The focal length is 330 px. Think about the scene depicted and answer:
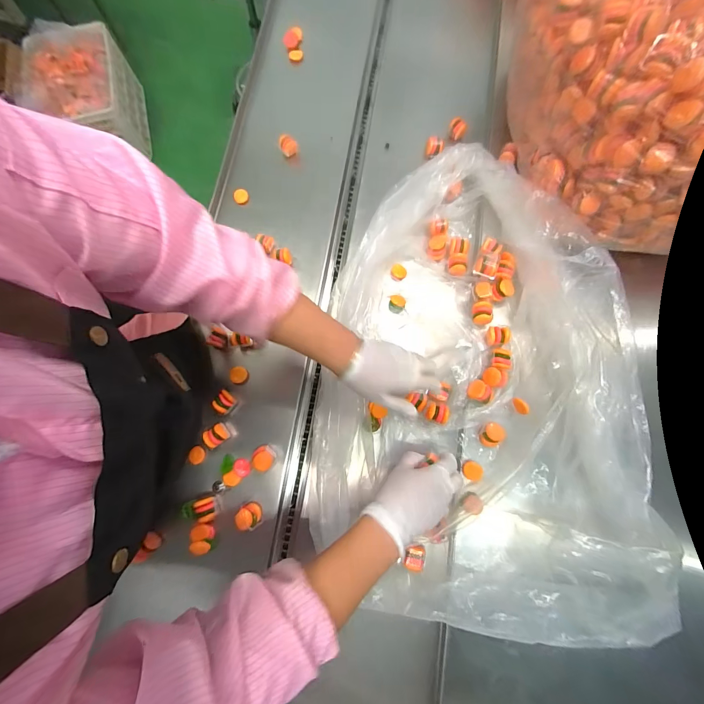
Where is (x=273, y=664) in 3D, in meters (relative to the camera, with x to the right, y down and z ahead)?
(-0.067, 0.267, 0.282)

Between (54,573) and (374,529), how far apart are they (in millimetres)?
277

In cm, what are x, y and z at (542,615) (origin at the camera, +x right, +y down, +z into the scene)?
(22.6, 31.2, 39.1)

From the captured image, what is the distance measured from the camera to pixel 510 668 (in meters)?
0.765

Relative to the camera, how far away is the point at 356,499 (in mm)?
487

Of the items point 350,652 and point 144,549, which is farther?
point 350,652

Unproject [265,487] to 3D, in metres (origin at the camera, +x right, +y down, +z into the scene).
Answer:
(-0.136, 0.212, 0.518)

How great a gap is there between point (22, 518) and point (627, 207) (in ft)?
2.260

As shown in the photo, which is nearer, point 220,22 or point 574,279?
point 574,279

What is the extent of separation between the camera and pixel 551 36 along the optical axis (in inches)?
17.04

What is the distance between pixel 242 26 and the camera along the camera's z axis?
174.6 centimetres

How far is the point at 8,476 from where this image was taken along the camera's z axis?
190 mm

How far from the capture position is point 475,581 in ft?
1.374

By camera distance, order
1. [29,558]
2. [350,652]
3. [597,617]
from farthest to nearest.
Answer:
[350,652]
[597,617]
[29,558]

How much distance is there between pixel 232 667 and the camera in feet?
0.911

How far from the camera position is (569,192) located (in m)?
0.488

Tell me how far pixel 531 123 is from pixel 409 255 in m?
0.270

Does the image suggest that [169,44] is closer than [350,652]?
No

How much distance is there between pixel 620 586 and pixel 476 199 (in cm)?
58.4

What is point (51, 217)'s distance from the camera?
21.5 centimetres

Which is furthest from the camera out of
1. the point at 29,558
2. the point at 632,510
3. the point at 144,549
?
the point at 144,549

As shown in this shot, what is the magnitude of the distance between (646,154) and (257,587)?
643 mm

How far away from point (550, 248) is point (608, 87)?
0.183m
